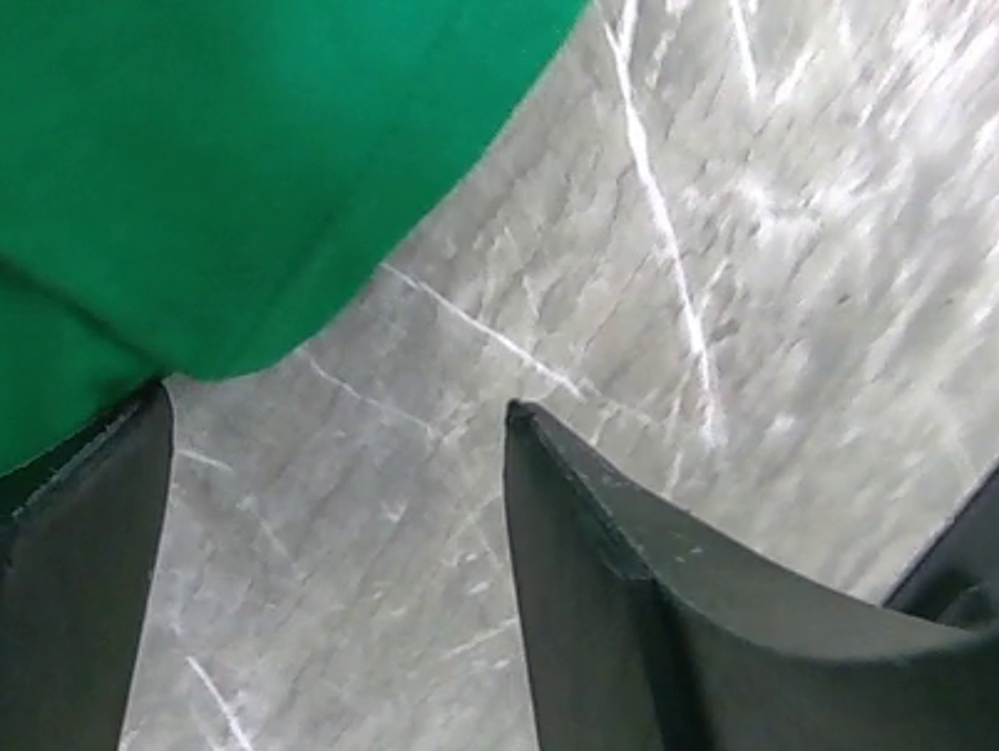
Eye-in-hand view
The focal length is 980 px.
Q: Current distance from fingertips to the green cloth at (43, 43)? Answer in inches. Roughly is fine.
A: 3
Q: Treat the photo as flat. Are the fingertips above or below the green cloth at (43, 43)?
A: below
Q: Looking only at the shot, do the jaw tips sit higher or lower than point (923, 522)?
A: higher
